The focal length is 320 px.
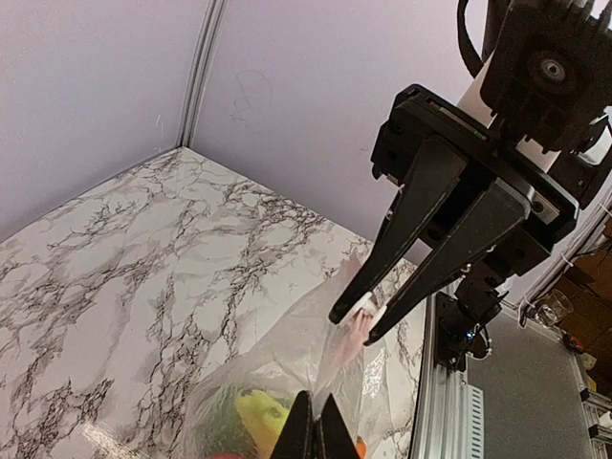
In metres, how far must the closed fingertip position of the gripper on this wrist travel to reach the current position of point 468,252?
0.074

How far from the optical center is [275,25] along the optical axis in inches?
24.04

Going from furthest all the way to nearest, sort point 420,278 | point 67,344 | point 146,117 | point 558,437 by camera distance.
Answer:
point 146,117 > point 558,437 > point 67,344 > point 420,278

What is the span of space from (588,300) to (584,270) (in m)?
0.258

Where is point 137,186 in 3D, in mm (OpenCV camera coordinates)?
(-362, -101, 597)

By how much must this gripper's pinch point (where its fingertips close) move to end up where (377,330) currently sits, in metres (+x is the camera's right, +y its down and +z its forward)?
(0.022, -0.020, 0.016)

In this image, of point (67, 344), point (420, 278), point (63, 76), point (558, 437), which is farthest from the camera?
point (558, 437)

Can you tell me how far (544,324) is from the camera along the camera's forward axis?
0.721 m

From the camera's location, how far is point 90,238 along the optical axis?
453 mm

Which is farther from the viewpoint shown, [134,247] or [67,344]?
[134,247]

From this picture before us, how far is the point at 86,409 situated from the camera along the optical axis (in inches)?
10.55

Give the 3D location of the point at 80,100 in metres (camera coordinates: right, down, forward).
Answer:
(-0.410, -0.239, 0.436)

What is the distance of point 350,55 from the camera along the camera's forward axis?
600 millimetres

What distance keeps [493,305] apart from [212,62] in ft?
2.666

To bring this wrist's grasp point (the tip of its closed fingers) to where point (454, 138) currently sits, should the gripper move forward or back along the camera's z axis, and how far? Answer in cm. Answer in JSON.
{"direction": "forward", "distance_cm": 2.7}

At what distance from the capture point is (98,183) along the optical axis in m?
0.577

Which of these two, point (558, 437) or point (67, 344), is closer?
point (67, 344)

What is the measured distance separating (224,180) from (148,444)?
58.0cm

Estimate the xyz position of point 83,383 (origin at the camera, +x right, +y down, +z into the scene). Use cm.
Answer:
(-27.0, 17.5, 28.8)

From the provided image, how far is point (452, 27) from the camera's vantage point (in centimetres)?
50.3

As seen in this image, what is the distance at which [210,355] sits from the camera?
0.392m

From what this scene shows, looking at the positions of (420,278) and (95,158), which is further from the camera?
(95,158)

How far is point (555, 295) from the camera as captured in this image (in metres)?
0.688

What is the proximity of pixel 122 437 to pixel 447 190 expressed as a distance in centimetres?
38.2

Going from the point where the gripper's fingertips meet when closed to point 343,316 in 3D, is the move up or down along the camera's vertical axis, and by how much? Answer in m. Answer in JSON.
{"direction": "up", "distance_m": 0.025}

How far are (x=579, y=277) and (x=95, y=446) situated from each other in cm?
246.4

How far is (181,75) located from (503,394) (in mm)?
985
